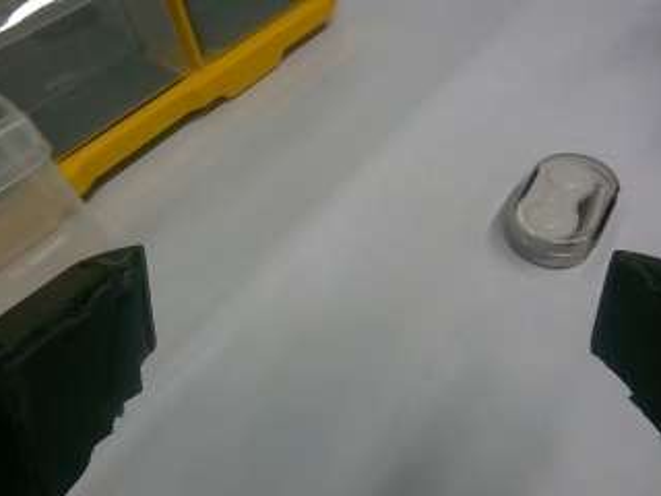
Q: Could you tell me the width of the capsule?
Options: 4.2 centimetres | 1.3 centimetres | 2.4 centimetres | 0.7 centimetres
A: 4.2 centimetres
